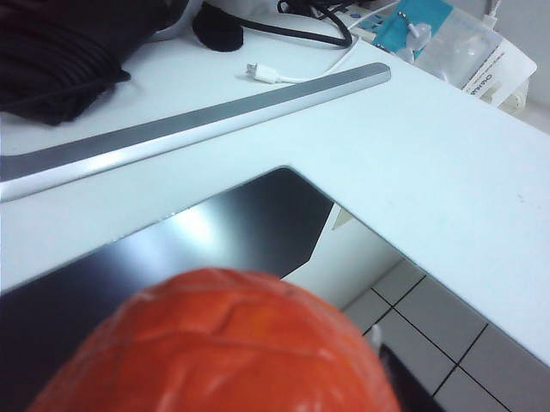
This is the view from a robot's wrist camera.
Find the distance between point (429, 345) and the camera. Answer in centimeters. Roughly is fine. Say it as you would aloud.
fifteen centimetres
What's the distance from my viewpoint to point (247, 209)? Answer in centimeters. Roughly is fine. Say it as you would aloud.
nineteen centimetres
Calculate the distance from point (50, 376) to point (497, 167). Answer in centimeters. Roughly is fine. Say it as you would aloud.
twenty-seven centimetres
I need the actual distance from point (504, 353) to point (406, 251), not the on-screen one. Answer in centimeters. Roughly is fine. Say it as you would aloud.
six centimetres
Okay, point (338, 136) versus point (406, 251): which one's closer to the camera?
point (406, 251)
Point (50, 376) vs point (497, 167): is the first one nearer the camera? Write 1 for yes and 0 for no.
1
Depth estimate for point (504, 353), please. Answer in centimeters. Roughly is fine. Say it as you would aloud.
sixteen centimetres
